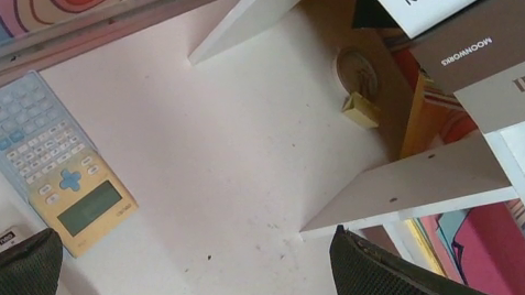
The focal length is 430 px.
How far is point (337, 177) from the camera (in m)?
0.576
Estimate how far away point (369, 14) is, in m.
0.511
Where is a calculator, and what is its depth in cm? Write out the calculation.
Pixel: (20, 123)
Opposite edges: (13, 185), (81, 130)
Span in the image = √((81 − 13)² + (185 − 130)²) = 87 px
Actual span ≈ 8.0 cm
Depth = focal length × actual span / span in the image = 430 × 8.0 / 87 = 39.5 cm
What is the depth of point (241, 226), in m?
0.485
